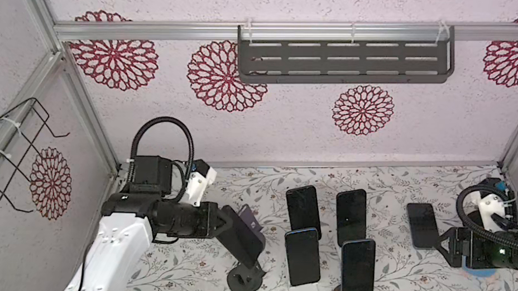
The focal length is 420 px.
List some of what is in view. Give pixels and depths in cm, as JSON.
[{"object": "front middle blue phone", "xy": [302, 246], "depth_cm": 88.0}]
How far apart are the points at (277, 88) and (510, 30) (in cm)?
56.5
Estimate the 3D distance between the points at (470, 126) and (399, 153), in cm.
21.0
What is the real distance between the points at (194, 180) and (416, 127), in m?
0.70
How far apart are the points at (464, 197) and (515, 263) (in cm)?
12.0
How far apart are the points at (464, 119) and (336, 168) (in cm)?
38.4
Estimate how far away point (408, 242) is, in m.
1.07
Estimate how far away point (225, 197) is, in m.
1.17
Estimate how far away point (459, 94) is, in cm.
111.0
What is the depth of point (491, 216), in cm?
66.4
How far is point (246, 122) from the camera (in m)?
1.17
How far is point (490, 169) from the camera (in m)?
1.24
